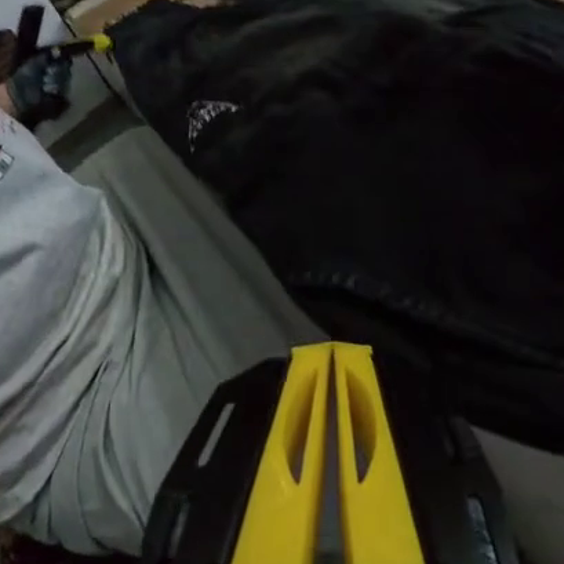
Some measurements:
Report the point-to-point distance between pixel (224, 484) and pixel (189, 266). (Unit: meters)
Answer:
0.388 m
What is the depth value of pixel (189, 266), in meters?
Answer:
0.444 m
Which would the camera see as farther away: pixel (138, 342) or pixel (451, 477)?
Answer:
pixel (138, 342)
the camera and pixel (105, 168) more than 1.1 m apart? True or false?
Answer:
false
Could you estimate how far pixel (224, 484) is from the camera, in meters?
Answer:
0.071 m
quick check: pixel (156, 239) or pixel (189, 490) closer to cam?
Answer:
pixel (189, 490)
Any idea how far pixel (451, 477) is from pixel (138, 342), in meters?
Answer:
0.373 m
